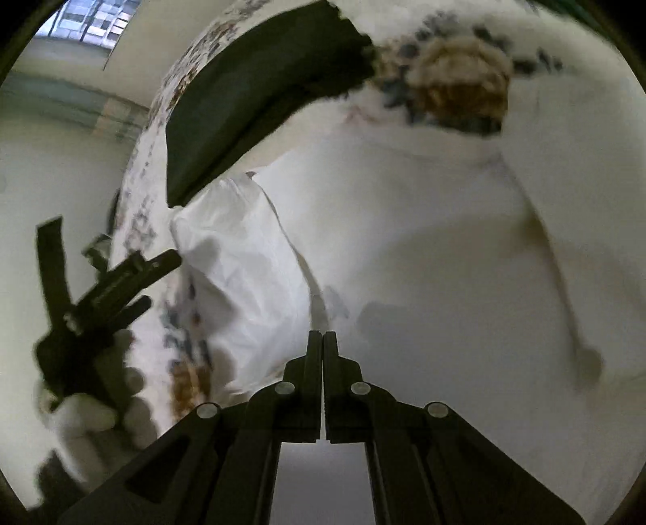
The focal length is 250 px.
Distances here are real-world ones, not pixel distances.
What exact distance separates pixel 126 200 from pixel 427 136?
2.615 feet

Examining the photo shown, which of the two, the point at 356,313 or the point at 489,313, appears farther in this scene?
the point at 356,313

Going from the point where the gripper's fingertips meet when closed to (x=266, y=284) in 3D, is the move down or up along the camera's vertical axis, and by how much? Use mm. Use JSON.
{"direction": "up", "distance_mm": 29}

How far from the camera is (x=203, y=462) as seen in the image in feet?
0.150

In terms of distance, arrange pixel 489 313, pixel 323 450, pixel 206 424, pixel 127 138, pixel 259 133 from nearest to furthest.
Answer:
pixel 206 424 < pixel 489 313 < pixel 323 450 < pixel 259 133 < pixel 127 138

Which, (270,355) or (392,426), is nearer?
(392,426)

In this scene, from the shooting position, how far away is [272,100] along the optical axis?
183 mm

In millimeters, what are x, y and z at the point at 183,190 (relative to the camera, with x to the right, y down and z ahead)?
(-165, -102, 255)

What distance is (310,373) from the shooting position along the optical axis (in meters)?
0.089

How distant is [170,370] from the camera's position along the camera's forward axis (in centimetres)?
27.1

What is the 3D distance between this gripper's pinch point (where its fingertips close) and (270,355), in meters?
0.065

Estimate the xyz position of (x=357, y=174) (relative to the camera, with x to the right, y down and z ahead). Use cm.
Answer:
(2.6, -6.7, 15.6)

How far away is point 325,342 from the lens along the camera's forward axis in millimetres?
110

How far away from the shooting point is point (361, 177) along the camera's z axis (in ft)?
0.507

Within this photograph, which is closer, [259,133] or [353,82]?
[353,82]

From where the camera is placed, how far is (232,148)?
0.219 metres

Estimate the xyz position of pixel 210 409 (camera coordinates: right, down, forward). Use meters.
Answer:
(-0.035, 0.043, 0.065)

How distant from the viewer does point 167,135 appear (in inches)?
10.87

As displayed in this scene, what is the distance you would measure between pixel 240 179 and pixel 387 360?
0.193m

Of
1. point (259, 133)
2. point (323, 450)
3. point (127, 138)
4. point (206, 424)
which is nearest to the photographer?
point (206, 424)

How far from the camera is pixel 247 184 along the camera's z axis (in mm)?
205

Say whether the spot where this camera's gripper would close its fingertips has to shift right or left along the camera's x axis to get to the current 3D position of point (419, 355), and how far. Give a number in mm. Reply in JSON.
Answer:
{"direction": "right", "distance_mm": 54}

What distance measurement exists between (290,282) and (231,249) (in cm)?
6.7

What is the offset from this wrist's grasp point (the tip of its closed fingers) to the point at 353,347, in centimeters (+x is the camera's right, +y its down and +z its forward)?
(1.9, 0.8, 1.6)

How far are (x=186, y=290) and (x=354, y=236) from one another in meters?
0.201

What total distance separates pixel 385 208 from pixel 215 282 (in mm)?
157

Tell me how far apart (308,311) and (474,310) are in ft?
0.340
